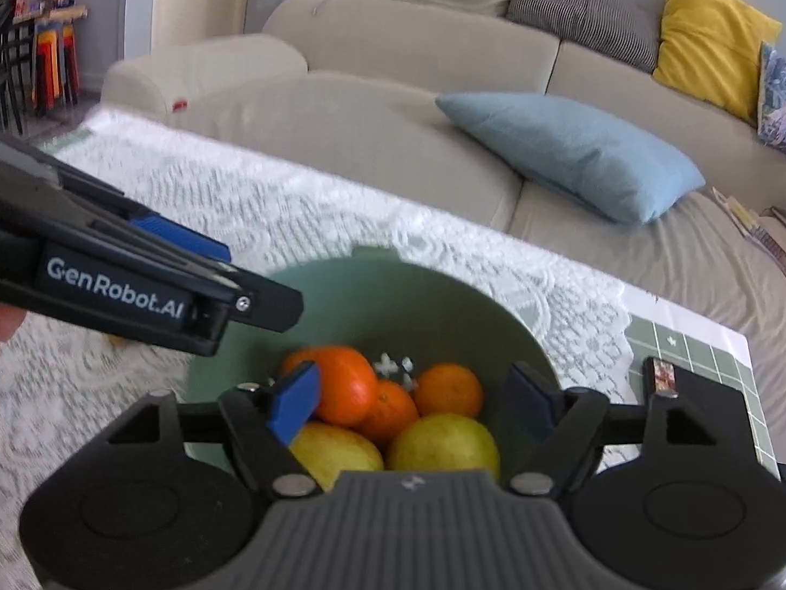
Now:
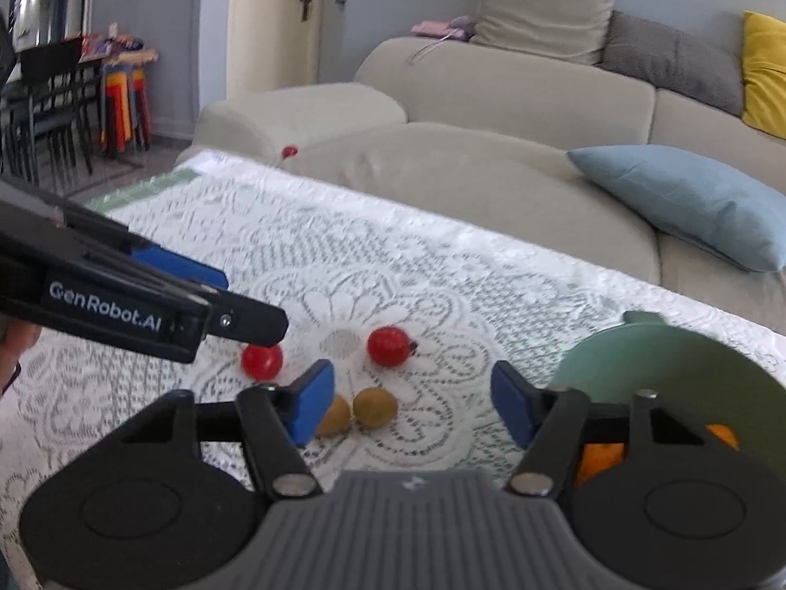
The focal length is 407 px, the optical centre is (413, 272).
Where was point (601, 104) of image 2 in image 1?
[499, 54]
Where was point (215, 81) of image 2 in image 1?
[140, 34]
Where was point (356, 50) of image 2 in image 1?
[269, 1]
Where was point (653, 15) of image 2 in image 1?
out of view
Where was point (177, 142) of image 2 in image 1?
hidden
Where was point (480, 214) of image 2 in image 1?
[325, 158]
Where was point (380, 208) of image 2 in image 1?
[232, 156]
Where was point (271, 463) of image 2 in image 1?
on the gripper
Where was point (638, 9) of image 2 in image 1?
out of view
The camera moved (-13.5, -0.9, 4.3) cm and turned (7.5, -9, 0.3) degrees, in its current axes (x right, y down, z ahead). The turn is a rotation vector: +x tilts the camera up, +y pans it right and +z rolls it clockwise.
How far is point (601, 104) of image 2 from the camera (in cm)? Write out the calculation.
Match in image 1: (499, 54)
Lens distortion: too large to triangulate
Depth by eye ≈ 102.1 cm
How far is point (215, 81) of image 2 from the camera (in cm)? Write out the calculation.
Match in image 1: (140, 34)
Lens distortion: too large to triangulate
Depth by eye ≈ 203.7 cm
